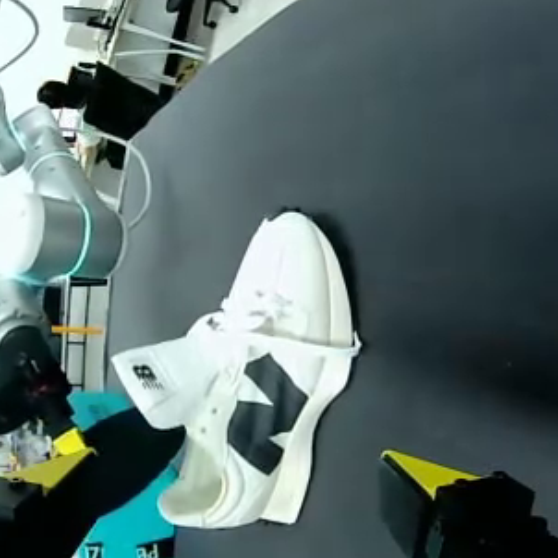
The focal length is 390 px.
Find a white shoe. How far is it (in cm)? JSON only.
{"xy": [250, 383], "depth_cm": 28.9}
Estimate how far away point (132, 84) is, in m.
2.14
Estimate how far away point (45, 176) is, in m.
0.52
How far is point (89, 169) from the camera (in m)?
2.55
